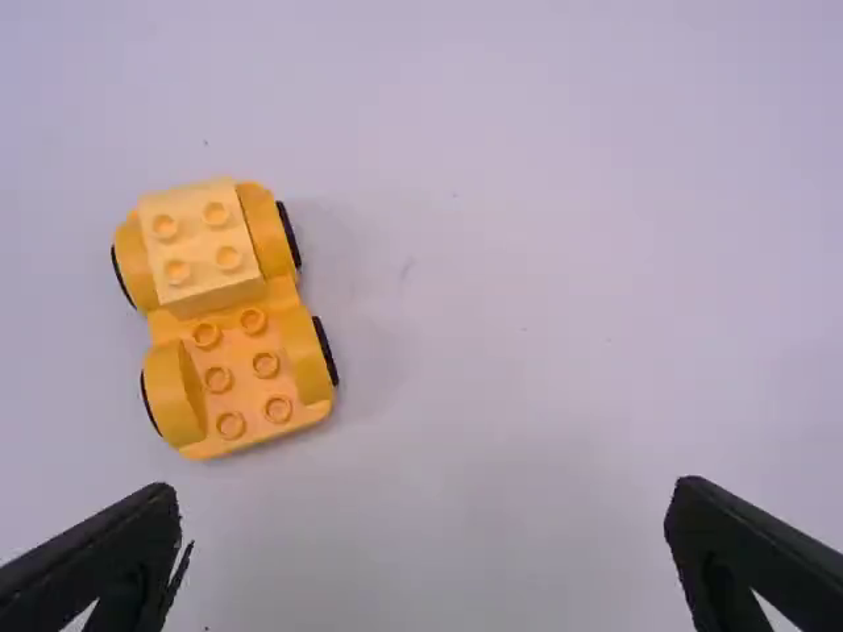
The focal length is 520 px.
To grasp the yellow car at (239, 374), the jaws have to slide left.
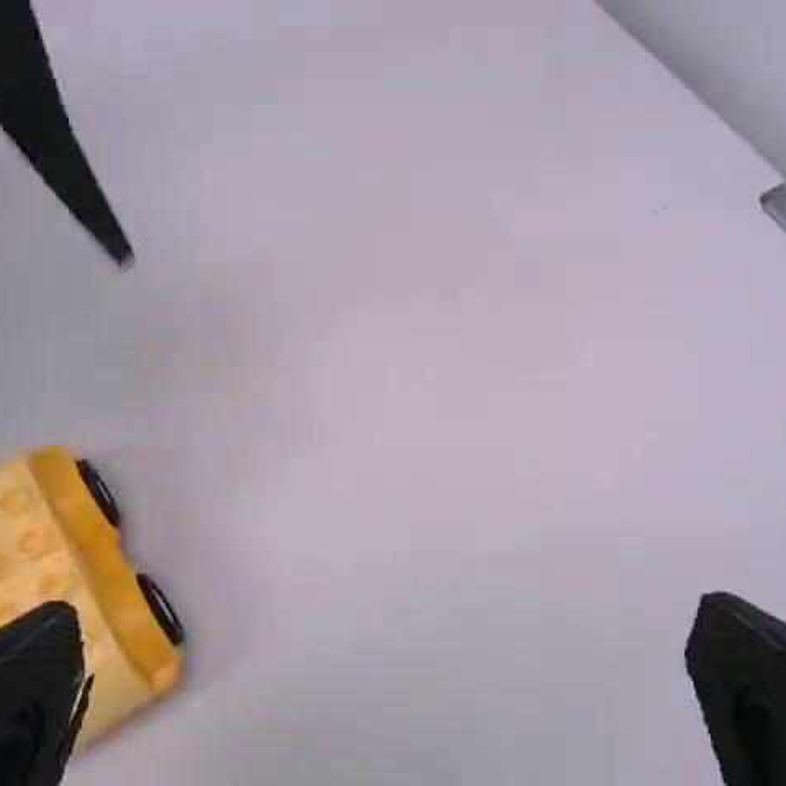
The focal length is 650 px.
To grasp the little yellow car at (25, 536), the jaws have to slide left.
